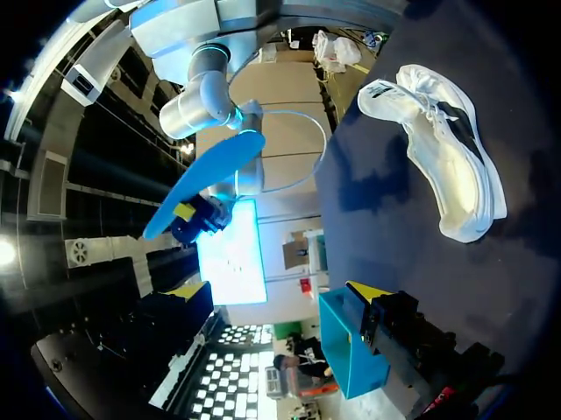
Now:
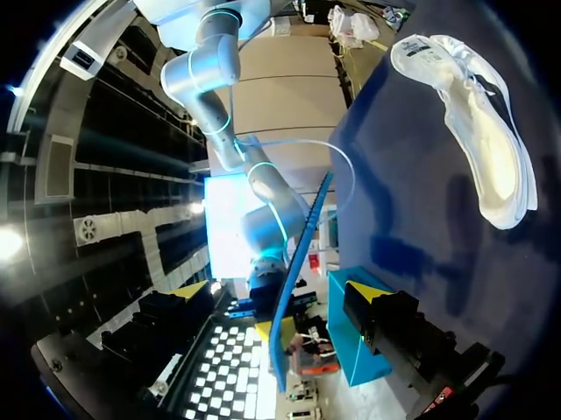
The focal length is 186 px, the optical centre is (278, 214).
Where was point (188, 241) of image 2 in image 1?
[179, 268]
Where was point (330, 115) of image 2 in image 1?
[316, 141]
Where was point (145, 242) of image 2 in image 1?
[137, 269]
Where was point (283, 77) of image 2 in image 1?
[270, 104]
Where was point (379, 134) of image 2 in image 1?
[359, 161]
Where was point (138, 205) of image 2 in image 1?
[129, 230]
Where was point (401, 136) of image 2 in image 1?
[378, 163]
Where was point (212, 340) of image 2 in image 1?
[207, 367]
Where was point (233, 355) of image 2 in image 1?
[230, 381]
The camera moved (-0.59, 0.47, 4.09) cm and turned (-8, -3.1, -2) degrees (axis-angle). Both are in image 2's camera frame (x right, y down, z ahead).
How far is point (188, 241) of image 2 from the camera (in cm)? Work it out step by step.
In image 1: (179, 268)
Lens distortion: too large to triangulate
Estimated depth ≈ 633.8 cm
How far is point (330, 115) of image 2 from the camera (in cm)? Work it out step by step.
In image 1: (316, 141)
Lens distortion: too large to triangulate
Estimated depth ≈ 203.3 cm
